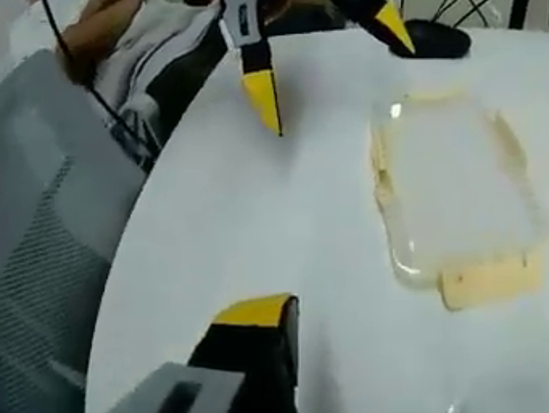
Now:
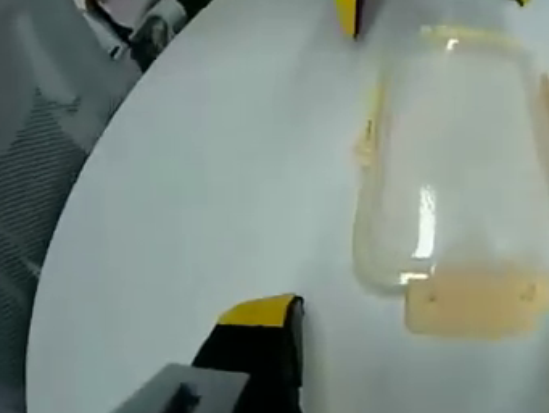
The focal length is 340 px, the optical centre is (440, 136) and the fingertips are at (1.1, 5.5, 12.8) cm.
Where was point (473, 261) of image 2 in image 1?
[478, 250]
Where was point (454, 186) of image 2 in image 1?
[450, 206]
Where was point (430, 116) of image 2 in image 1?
[418, 160]
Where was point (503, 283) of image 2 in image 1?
[504, 259]
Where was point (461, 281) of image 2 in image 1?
[477, 264]
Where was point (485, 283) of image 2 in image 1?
[492, 261]
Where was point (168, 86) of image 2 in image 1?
[178, 173]
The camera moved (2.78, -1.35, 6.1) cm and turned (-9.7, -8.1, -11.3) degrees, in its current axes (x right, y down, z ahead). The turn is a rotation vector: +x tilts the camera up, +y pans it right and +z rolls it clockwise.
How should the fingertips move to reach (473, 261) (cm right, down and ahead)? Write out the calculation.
Match in image 1: (478, 250)
Lens distortion: small
With the camera's turn undone = (478, 250) rotated by (9.7, 8.1, 11.3) degrees = (508, 201)
Parallax in y = 201 - 261 = -60 px
Pixels from centre = 201 - 136 = 65 px
Depth = (focal length * move down - pixels from centre * move ahead) / parallax = (340 * (-1.35) - 65 * 6.1) / (-60) = (-459 - 396.5) / (-60) = -855.5 / (-60) = 14.3 cm
Right of the camera ≈ 1.5 cm
Down from the camera ≈ 5.5 cm
Offset = (right, down, depth) - fingertips = (1.5, 5.5, 14.3) - (1.1, 5.5, 12.8) = (0.4, 0.0, 1.5) cm
Is that point where the fingertips would close? maybe
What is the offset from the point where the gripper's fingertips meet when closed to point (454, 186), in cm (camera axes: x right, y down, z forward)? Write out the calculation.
Match in image 1: (450, 206)
Lens distortion: small
With the camera's turn undone = (450, 206) rotated by (9.7, 8.1, 11.3) degrees = (489, 154)
Parallax in x = 489 - 454 = 35 px
Pixels from centre = 489 - 440 = 49 px
Depth = (focal length * move right - pixels from centre * move ahead) / parallax = (340 * 2.78 - 49 * 6.1) / 35 = (945.2 - 298.9) / 35 = 646.3 / 35 = 18.5 cm
Right of the camera = (x - centre x) * depth / focal length = (454 - 440) * 18.5 / 340 = 0.8 cm
Down from the camera = (y - centre y) * depth / focal length = (186 - 136) * 18.5 / 340 = 2.7 cm
Offset = (right, down, depth) - fingertips = (0.8, 2.7, 18.5) - (1.1, 5.5, 12.8) = (-0.3, -2.8, 5.7) cm
Is that point where the fingertips would close? no
